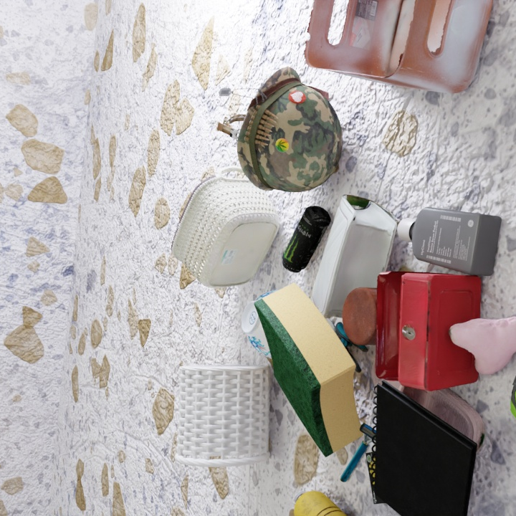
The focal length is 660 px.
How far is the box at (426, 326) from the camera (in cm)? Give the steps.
Edges: (428, 272), (428, 391)
True size parallel to the image plane ≈ 16.3 cm
Size in the image = 391 - 272 = 119 px
Depth = focal length · true size / size in the image = 660 · 16.3 / 119 = 90.4 cm
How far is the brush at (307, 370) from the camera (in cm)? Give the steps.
Edges: (266, 295), (355, 440)
True size parallel to the image plane ≈ 28.2 cm
Size in the image = √((355 - 266)² + (440 - 295)²) = 170 px
Depth = focal length · true size / size in the image = 660 · 28.2 / 170 = 109.5 cm
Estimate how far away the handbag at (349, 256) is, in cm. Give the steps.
Edges: (364, 197), (329, 318)
True size parallel to the image plane ≈ 20.8 cm
Size in the image = √((364 - 329)² + (318 - 197)²) = 126 px
Depth = focal length · true size / size in the image = 660 · 20.8 / 126 = 109.0 cm
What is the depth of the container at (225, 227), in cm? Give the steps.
Edges: (263, 190), (187, 269)
True size parallel to the image plane ≈ 23.3 cm
Size in the image = √((263 - 187)² + (269 - 190)²) = 110 px
Depth = focal length · true size / size in the image = 660 · 23.3 / 110 = 139.8 cm
